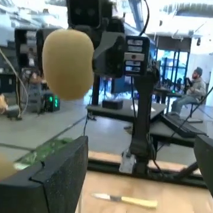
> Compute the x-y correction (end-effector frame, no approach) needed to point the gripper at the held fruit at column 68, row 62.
left 2.4 inches; up 1.4 inches
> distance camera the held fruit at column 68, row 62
7.0 inches
